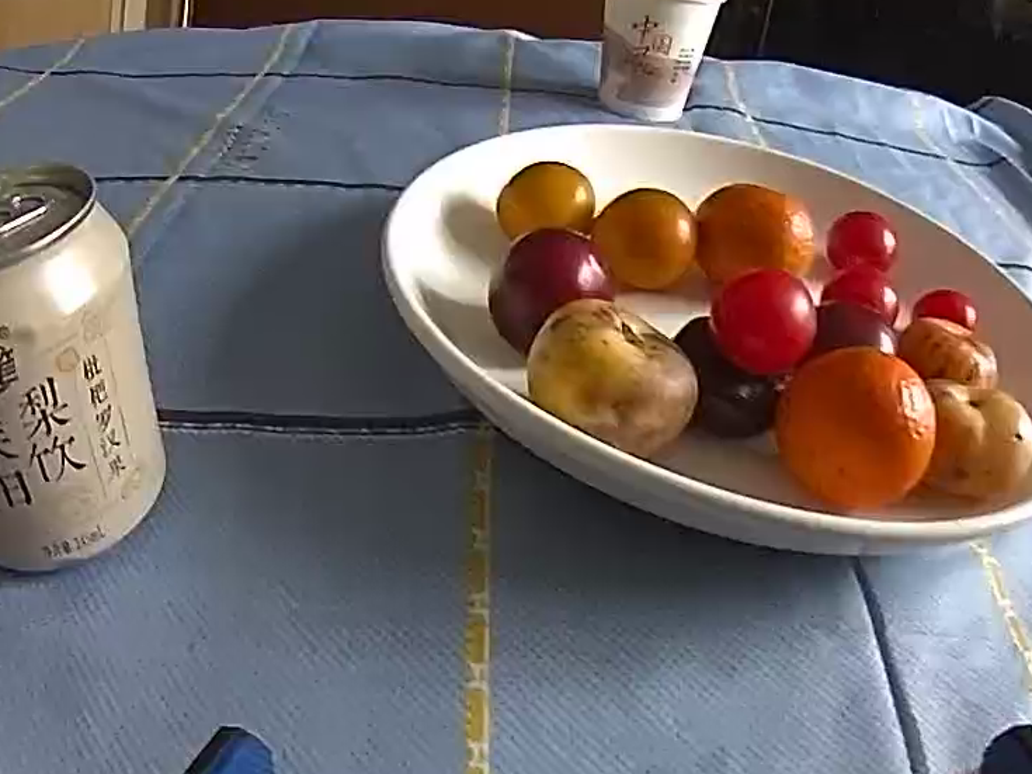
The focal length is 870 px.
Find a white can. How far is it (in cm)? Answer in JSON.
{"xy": [9, 322], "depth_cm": 14.4}
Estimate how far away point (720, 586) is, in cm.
23.3
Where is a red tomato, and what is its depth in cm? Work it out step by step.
Location: (765, 316)
Edge pixels: (758, 270), (769, 374)
Size in the image = √((769 − 758)² + (374 − 270)²) = 105 px
Actual size ≈ 3.1 cm
Distance from the camera = focal length × actual size / size in the image = 870 × 3.1 / 105 = 25.7 cm
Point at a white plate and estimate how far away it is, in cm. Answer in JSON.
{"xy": [438, 246], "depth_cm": 29.3}
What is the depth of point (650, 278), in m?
0.31
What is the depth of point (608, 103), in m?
0.49
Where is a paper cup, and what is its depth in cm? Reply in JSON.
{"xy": [656, 18], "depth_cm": 44.2}
